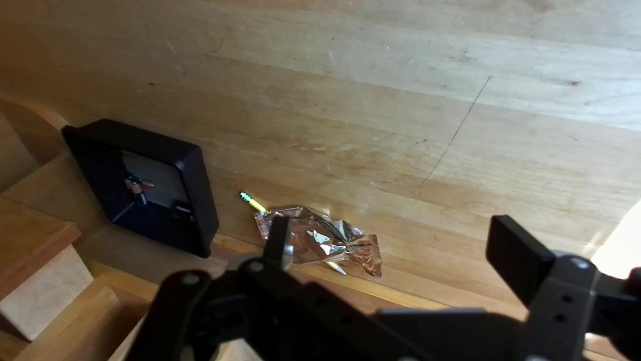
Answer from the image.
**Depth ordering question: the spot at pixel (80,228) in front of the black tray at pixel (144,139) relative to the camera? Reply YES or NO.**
NO

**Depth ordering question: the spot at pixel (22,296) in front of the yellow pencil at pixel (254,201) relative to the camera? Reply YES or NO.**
YES

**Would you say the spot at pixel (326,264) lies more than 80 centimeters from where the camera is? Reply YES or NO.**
NO

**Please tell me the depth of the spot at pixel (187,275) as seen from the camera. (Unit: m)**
0.107

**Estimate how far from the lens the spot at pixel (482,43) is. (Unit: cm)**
25.2

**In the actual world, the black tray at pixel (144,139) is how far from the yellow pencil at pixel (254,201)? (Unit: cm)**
14.6

